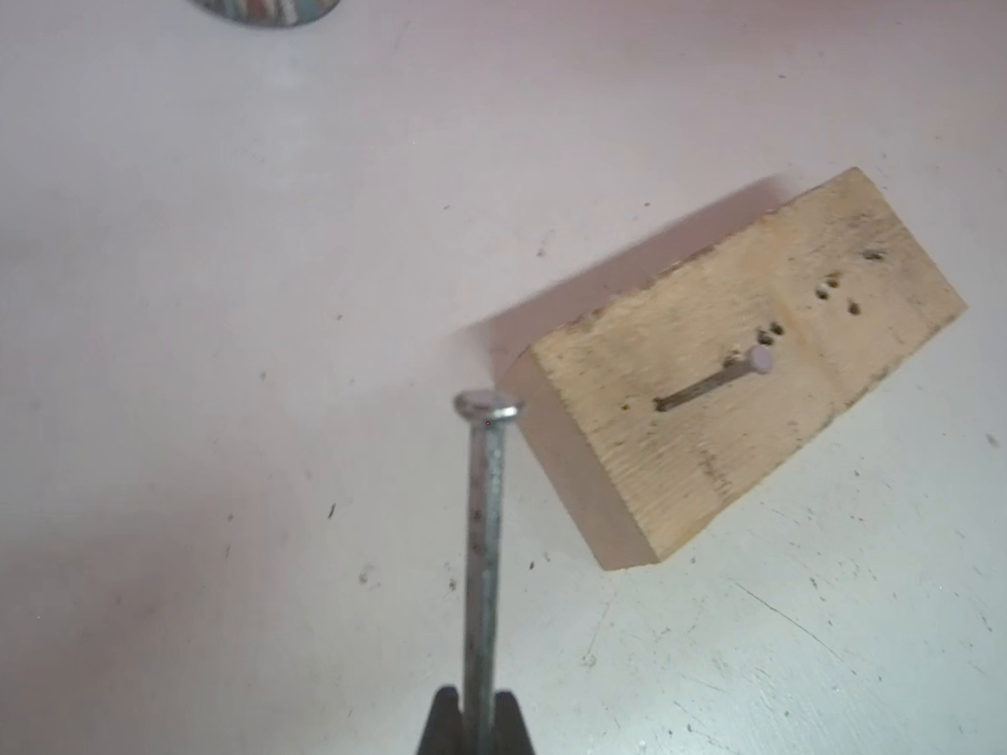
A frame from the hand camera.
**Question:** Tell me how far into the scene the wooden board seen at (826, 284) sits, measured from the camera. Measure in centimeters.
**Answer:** 23.6 centimeters

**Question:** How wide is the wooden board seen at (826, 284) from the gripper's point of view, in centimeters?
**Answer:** 7.7 centimeters

